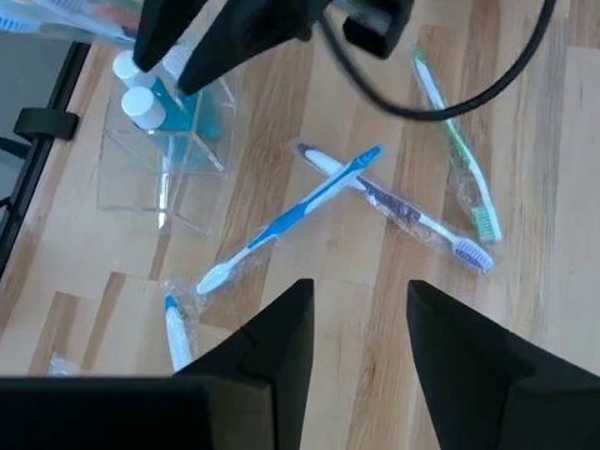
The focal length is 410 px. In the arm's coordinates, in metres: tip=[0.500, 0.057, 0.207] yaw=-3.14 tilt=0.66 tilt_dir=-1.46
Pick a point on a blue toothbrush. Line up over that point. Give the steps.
Blue toothbrush: at (218, 275)
Where the gripper would land: (358, 330)
Gap right in the picture ≈ -0.109 m
Gap up in the picture ≈ 0.041 m
Picture right, in the arm's axes = (cos(yaw), sin(yaw)) = (cos(-3.14), sin(-3.14)) = (-1.000, -0.002)
Picture up, in the arm's axes = (-sin(yaw), cos(yaw)) = (0.002, -1.000)
Move = gap right × picture right + gap up × picture up = -0.109 × (-1.000, -0.002) + 0.041 × (0.002, -1.000) = (0.109, -0.041) m
Target = tip + move = (0.500, 0.057) + (0.109, -0.041) = (0.609, 0.016) m
Length of the move = √(0.109² + (-0.041)²) = 0.116 m
Lined up already (within 0.02 m)? 0.116 ≥ 0.02, so no
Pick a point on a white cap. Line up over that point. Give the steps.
White cap: at (145, 111)
Where the gripper would land: (358, 330)
Gap right in the picture ≈ -0.142 m
Gap up in the picture ≈ 0.140 m
Picture right, in the arm's axes = (cos(yaw), sin(yaw)) = (cos(-3.14), sin(-3.14)) = (-1.000, -0.002)
Picture up, in the arm's axes = (-sin(yaw), cos(yaw)) = (0.002, -1.000)
Move = gap right × picture right + gap up × picture up = -0.142 × (-1.000, -0.002) + 0.140 × (0.002, -1.000) = (0.142, -0.140) m
Target = tip + move = (0.500, 0.057) + (0.142, -0.140) = (0.642, -0.083) m
Length of the move = √(0.142² + (-0.140)²) = 0.199 m
Lined up already (within 0.02 m)? 0.199 ≥ 0.02, so no
